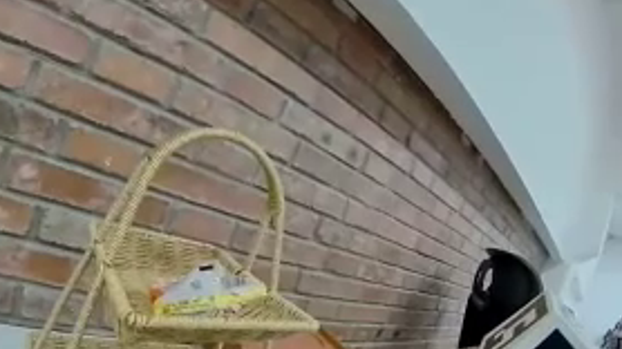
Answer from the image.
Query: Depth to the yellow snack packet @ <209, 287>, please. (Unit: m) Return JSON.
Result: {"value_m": 0.221}
